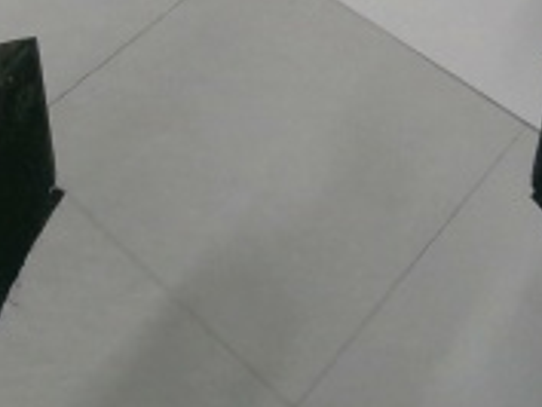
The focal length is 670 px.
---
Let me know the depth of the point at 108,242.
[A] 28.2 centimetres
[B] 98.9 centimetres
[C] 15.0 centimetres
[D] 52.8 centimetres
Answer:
[C] 15.0 centimetres
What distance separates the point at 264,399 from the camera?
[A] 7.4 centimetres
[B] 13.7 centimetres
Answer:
[B] 13.7 centimetres
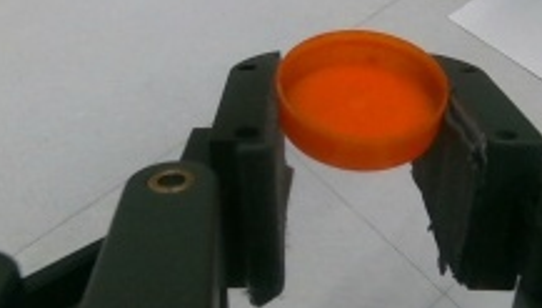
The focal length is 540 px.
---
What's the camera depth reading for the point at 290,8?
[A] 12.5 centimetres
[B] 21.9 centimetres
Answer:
[B] 21.9 centimetres
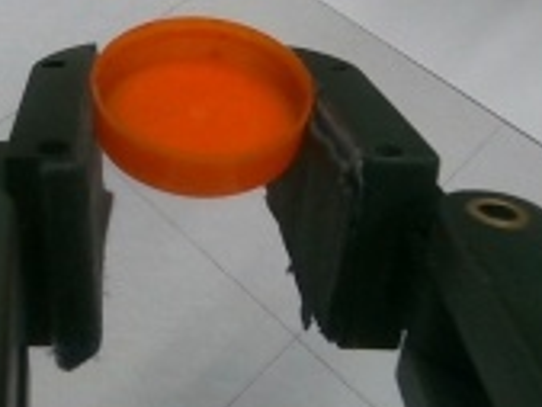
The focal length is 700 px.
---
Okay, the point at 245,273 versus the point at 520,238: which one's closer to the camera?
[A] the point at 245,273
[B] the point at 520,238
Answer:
[B] the point at 520,238
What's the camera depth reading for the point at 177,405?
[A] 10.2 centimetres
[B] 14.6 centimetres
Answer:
[B] 14.6 centimetres
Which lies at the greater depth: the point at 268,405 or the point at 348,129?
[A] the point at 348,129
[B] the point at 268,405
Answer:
[B] the point at 268,405
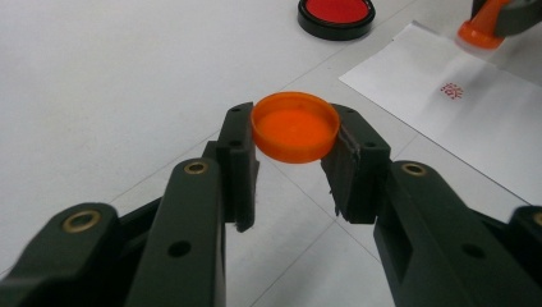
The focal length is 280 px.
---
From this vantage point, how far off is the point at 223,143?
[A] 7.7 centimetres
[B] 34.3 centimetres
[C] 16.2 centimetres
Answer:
[A] 7.7 centimetres
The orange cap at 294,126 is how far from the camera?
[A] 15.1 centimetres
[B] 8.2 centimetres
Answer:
[B] 8.2 centimetres
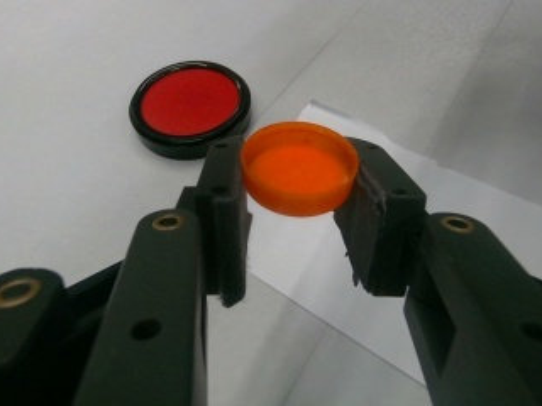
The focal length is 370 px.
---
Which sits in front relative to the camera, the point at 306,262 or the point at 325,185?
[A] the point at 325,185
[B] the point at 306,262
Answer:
[A] the point at 325,185
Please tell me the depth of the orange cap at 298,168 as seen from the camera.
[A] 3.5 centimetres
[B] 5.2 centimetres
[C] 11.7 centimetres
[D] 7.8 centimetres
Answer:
[D] 7.8 centimetres
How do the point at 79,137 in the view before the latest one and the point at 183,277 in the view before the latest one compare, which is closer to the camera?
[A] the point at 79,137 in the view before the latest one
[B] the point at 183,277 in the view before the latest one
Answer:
[B] the point at 183,277 in the view before the latest one
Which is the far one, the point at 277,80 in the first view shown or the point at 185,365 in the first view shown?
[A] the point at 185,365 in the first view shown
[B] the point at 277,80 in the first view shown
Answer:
[B] the point at 277,80 in the first view shown
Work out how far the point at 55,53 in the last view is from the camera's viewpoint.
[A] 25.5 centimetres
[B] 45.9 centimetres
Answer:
[A] 25.5 centimetres
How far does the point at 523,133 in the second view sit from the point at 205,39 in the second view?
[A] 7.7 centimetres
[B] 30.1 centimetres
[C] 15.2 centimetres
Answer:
[C] 15.2 centimetres
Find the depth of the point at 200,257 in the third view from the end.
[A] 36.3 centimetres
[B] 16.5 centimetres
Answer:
[B] 16.5 centimetres
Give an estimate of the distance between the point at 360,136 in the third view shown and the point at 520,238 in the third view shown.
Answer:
2.2 centimetres
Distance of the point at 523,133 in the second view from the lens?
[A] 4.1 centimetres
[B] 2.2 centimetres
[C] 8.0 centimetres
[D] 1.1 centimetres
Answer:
[C] 8.0 centimetres
